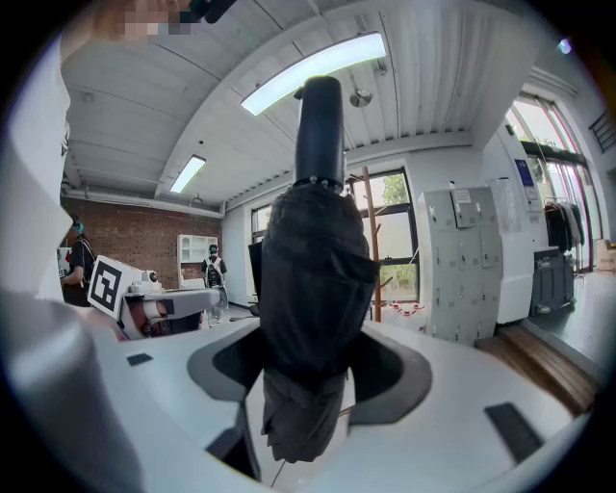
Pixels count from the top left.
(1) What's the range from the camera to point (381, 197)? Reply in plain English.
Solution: About 2.28 m from the camera.
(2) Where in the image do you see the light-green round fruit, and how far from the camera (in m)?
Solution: I can't see the light-green round fruit here.
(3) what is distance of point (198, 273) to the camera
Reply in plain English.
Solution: It's roughly 3.17 m from the lens.
